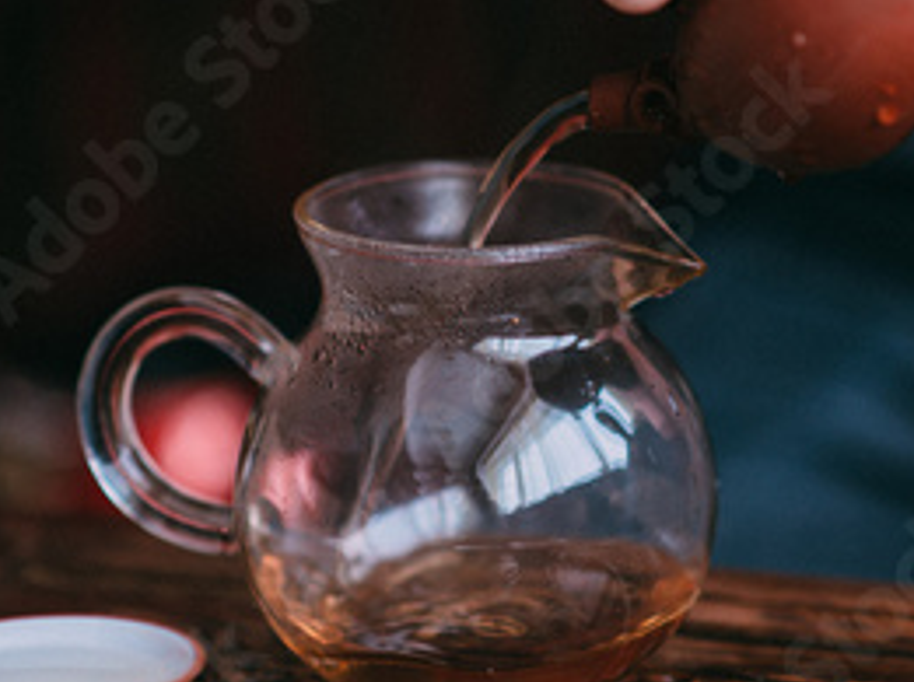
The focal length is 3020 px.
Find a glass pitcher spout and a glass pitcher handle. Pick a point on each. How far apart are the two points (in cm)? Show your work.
Glass pitcher spout: pixel (516, 257), depth ≈ 54.9 cm
Glass pitcher handle: pixel (120, 421), depth ≈ 58.0 cm
Gap in the image plane ≈ 8.4 cm
Depth gap = 58.0 − 54.9 = 3.1 cm
Straight-line distance = √(gap in the image plane² + depth gap²) = √(8.4² + 3.1²) = 9.0 cm
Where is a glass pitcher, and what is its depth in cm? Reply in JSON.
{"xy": [442, 438], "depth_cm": 55.4}
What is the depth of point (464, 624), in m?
0.557
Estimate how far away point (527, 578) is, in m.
0.560
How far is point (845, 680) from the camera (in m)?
0.590
